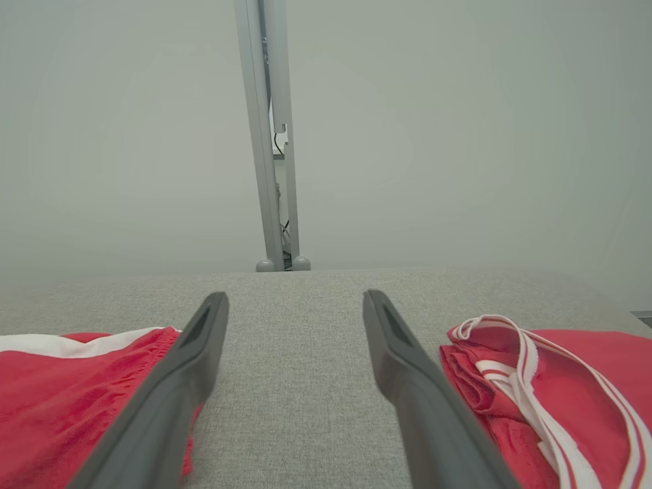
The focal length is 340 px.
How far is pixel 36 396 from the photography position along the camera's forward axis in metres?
0.185

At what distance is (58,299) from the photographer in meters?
0.351

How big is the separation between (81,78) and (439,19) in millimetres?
599

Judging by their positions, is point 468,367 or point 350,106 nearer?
point 468,367

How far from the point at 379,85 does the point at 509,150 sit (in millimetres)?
261

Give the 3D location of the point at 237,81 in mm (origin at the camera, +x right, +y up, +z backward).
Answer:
(-153, 278, -575)

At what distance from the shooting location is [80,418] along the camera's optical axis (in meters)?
0.174

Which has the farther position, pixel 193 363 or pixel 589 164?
pixel 589 164

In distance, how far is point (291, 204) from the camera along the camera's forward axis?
665mm

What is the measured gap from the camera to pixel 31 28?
1.679ft

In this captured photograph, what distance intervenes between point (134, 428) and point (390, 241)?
670mm

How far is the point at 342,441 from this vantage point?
0.198 m

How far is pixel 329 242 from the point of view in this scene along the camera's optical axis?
701 mm

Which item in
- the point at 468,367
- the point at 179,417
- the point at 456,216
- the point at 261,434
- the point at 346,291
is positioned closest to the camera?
the point at 179,417

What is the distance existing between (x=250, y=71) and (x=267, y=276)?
37.9 cm

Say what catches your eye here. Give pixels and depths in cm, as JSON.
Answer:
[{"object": "jersey", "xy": [604, 401], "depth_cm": 20.2}, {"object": "grey post", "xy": [264, 136], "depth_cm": 61.4}]

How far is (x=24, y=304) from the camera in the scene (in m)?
0.338

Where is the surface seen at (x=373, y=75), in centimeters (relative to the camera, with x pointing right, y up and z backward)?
(7.6, 28.0, -58.5)
